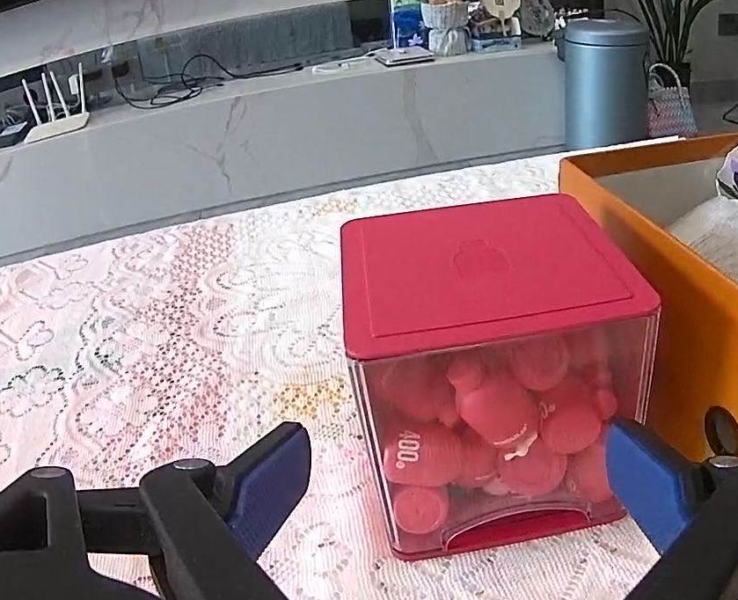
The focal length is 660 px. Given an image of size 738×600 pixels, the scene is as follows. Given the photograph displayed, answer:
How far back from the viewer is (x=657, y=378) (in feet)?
0.962

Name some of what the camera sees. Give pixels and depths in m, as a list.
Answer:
- red-lidded box (498,340): 0.220 m

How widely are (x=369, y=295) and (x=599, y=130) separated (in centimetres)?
162.9

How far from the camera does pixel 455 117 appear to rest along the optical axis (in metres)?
1.793

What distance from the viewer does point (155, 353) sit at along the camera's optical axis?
0.451 metres

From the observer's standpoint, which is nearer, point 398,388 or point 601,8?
point 398,388

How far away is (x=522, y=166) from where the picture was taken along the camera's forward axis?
66.3 centimetres

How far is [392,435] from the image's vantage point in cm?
24.1

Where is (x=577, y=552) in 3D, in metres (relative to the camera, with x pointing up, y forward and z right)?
(-0.113, 0.265, 0.089)

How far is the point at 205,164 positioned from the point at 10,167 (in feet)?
1.895

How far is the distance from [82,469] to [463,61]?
162.2 centimetres

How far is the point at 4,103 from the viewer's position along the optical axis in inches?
68.59

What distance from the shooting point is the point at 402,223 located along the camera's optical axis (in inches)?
12.02

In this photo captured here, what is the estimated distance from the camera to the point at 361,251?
288 mm

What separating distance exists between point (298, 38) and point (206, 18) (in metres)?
0.288

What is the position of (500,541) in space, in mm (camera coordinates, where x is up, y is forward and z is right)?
(-107, 272, 55)

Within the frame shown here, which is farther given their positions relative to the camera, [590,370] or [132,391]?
[132,391]

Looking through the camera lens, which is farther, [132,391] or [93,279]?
[93,279]
